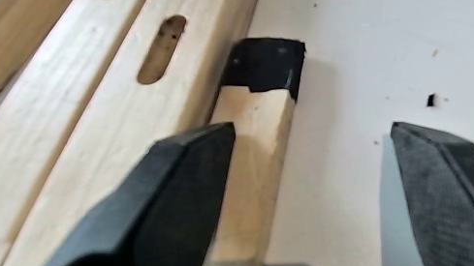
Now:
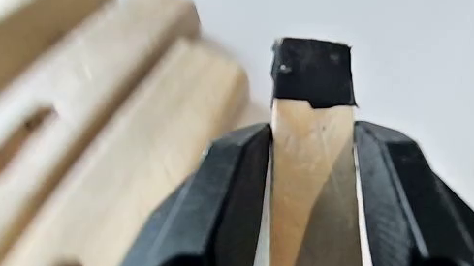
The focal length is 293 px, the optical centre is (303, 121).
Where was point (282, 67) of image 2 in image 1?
on the gripper
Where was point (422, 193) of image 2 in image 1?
on the gripper
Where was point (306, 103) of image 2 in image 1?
moved
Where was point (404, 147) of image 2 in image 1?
on the gripper
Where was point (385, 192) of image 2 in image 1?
on the gripper
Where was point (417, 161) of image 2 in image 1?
on the gripper
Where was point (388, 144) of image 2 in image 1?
on the gripper
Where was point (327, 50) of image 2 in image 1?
on the gripper
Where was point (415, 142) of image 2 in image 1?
on the gripper
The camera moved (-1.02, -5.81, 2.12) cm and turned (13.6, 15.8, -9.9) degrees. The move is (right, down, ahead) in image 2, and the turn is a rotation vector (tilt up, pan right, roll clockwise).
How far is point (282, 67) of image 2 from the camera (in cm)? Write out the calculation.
In image 1: it moves with the camera, so can't triangulate
Depth by eye ≈ 11.6 cm
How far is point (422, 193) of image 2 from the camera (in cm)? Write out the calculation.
In image 1: it moves with the camera, so can't triangulate
Depth by eye ≈ 6.3 cm
